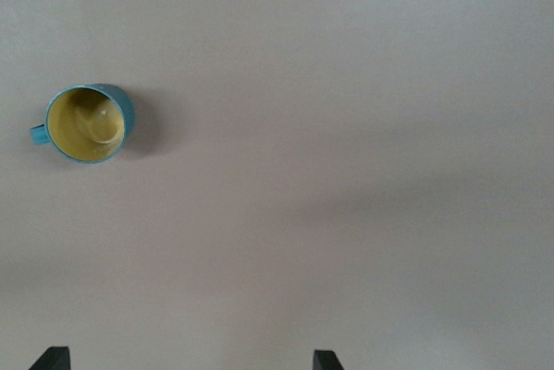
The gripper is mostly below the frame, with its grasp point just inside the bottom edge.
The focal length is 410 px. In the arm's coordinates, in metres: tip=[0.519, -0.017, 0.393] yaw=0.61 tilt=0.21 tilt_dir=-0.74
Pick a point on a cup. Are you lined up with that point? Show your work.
Cup: at (88, 125)
Going straight down, the gripper lands at: (196, 159)
Offset right in the picture ≈ -0.135 m
Offset up in the picture ≈ 0.047 m
Picture right, in the arm's axes = (cos(yaw), sin(yaw)) = (cos(0.61), sin(0.61)) = (0.820, 0.573)
Picture up, in the arm's axes = (-sin(yaw), cos(yaw)) = (-0.573, 0.820)
Move = offset right * picture right + offset up * picture up = -0.135 * (0.820, 0.573) + 0.047 * (-0.573, 0.820) = (-0.138, -0.039) m
New position = tip + move = (0.519, -0.017) + (-0.138, -0.039) = (0.381, -0.056) m
Distance to move = sqrt((-0.138)^2 + (-0.039)^2) = 0.143 m
Lined up (within 0.02 m)? 0.143 >= 0.02, so no
